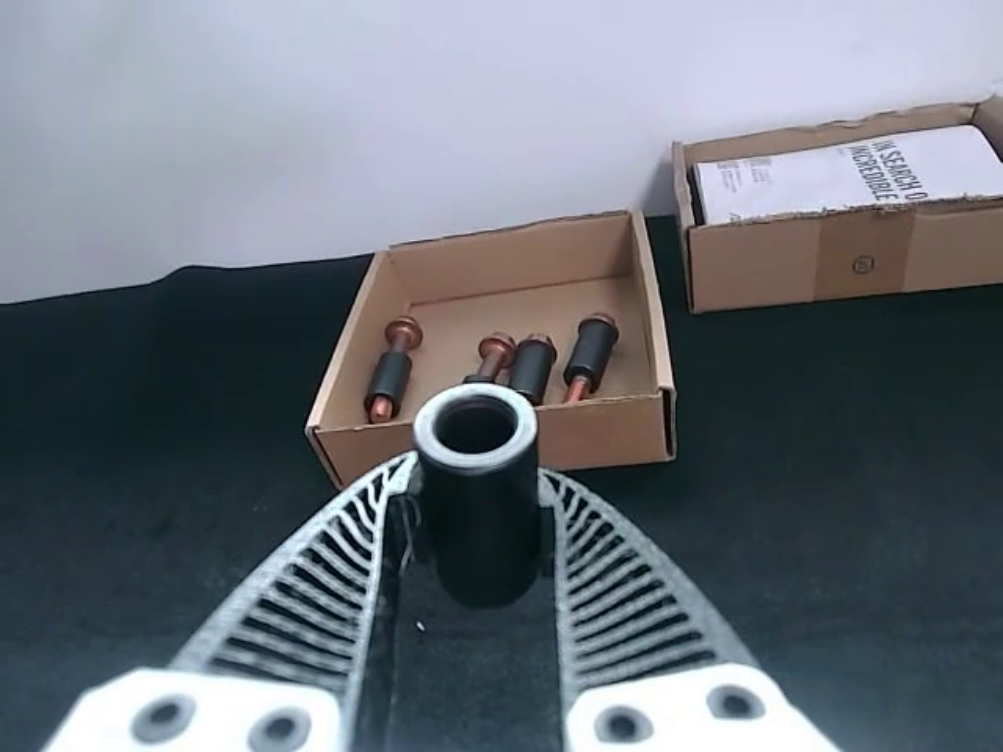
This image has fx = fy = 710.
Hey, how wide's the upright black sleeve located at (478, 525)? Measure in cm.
Something like 2.0 cm.
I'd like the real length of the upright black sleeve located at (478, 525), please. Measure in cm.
Maybe 4.1 cm.
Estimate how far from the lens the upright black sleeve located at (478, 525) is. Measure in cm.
11.7 cm from the camera.
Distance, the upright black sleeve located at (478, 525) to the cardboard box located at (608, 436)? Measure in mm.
About 183 mm.
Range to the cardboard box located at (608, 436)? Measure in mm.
Looks like 293 mm.
